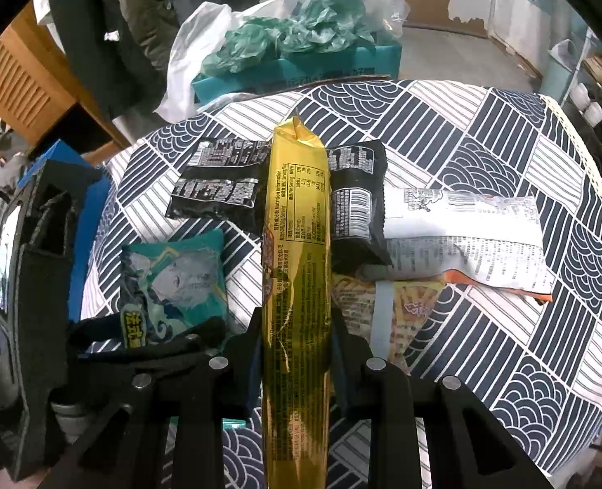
From the camera, the point at [448, 128] is more distant than the point at [468, 318] by 5.1 centimeters.
From where the picture was taken, the point at [350, 263] is about 15.0 centimeters away.
The depth of the point at [307, 117] is 22.7 centimeters.
